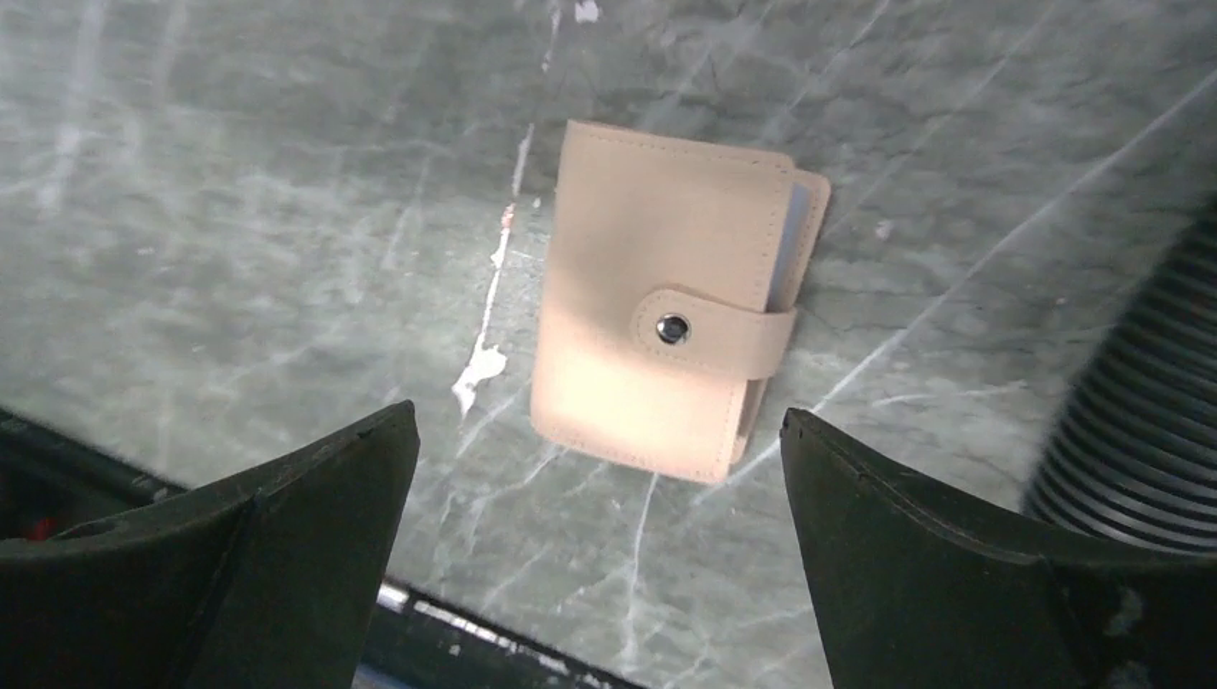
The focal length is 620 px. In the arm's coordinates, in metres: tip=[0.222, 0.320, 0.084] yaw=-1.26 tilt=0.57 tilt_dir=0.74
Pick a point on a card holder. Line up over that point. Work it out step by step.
Card holder: pixel (665, 297)
Where the gripper would land: (639, 352)
Gap right in the picture: about 0.008 m
Gap up in the picture: about 0.018 m
Picture right, in the arm's axes = (cos(yaw), sin(yaw)) = (cos(-1.26), sin(-1.26)) = (0.306, -0.952)
Picture up, in the arm's axes = (-sin(yaw), cos(yaw)) = (0.952, 0.306)
Move = gap right * picture right + gap up * picture up = 0.008 * (0.306, -0.952) + 0.018 * (0.952, 0.306) = (0.020, -0.002) m
Target = tip + move = (0.222, 0.320) + (0.020, -0.002) = (0.242, 0.318) m
Distance to move = sqrt(0.020^2 + (-0.002)^2) = 0.02010 m
Lined up before the move (within 0.02 m)? 0.02010 >= 0.02, so no
